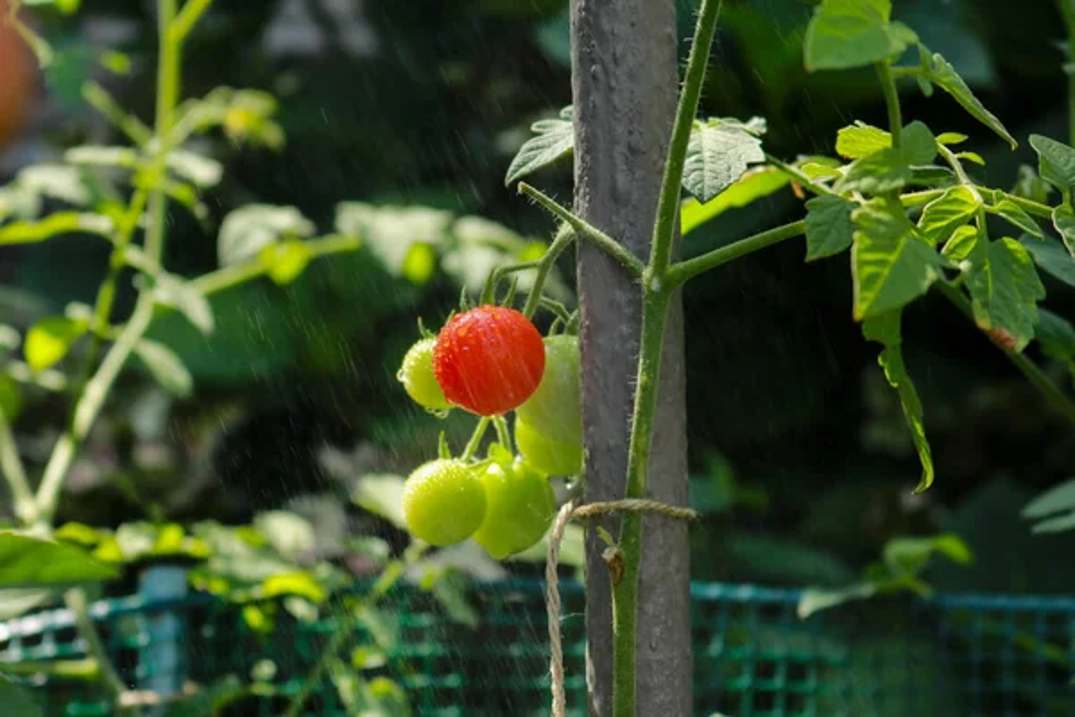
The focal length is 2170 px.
the green tomato seen at x=558, y=393 length	31 millimetres.
distance from camera to the serrated green leaf seen at x=909, y=411	552 millimetres.
gripper opening for the cluster of tomatoes	52 millimetres.
the red cherry tomato seen at x=490, y=359 width (real)	30 millimetres.
estimated depth of the red cherry tomato seen at x=490, y=359	592 millimetres.
